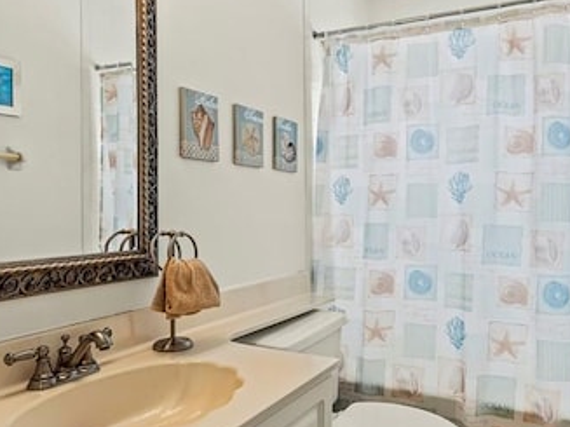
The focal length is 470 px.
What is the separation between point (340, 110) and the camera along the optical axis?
218cm

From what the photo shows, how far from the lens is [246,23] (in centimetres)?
185

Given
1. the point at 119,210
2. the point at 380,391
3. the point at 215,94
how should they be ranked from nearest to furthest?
1. the point at 119,210
2. the point at 215,94
3. the point at 380,391

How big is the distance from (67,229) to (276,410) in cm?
70

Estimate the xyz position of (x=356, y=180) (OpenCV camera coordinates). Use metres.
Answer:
(0.34, -0.15, 2.14)

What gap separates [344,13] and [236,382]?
6.92 ft

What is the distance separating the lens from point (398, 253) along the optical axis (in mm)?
2036

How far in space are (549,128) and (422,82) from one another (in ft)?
1.83

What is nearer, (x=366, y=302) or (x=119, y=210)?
(x=119, y=210)

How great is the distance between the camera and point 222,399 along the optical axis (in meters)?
1.18

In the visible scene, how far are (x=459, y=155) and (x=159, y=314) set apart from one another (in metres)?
1.30

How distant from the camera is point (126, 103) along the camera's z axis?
140 cm

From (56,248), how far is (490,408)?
1.70 m

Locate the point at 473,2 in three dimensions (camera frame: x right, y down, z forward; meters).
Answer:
(1.08, -1.20, 2.55)

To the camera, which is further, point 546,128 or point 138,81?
point 546,128

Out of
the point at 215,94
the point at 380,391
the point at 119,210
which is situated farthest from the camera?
the point at 380,391

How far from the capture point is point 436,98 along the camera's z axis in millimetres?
1954

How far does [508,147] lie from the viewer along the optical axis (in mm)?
1800

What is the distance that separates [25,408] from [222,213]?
2.83ft

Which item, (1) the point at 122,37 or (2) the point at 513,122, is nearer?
(1) the point at 122,37

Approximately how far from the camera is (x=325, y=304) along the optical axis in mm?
2012

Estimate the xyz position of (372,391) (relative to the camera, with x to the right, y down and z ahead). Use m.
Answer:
(0.41, 0.81, 2.11)

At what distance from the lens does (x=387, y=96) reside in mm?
2070
